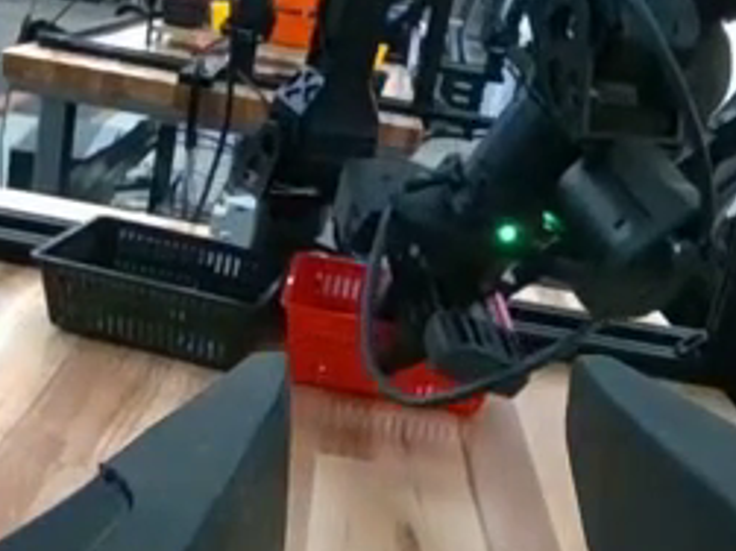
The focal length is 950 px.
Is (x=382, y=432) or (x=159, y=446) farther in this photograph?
(x=382, y=432)

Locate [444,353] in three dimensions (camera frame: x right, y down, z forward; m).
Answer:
(0.043, 0.044, 0.544)

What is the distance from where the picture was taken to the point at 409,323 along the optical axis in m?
0.57

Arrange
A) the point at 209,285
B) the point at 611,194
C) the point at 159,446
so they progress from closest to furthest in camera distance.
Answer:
the point at 159,446, the point at 611,194, the point at 209,285

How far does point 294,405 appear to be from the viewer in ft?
1.99

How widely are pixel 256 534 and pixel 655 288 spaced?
449 mm

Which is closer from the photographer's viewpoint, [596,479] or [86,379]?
[596,479]

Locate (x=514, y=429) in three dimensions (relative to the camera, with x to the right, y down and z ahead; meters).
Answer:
(0.097, 0.101, 0.633)

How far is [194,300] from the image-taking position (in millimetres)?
615

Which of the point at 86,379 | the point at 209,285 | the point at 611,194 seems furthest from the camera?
the point at 209,285

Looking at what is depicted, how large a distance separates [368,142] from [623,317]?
0.850ft

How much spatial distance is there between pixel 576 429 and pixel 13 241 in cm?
70.6

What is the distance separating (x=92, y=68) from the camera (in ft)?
5.72

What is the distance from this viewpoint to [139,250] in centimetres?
71.2

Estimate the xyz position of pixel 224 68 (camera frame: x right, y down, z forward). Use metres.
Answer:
(-0.284, -0.409, 1.862)

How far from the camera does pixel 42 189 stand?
1822mm

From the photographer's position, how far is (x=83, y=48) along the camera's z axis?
1877 mm

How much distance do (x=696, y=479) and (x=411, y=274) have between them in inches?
19.43

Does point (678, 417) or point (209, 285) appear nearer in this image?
point (678, 417)

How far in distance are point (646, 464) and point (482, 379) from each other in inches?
18.46

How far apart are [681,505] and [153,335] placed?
1.891ft

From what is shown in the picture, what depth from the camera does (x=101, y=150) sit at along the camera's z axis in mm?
2090

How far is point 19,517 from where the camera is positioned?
0.45 m
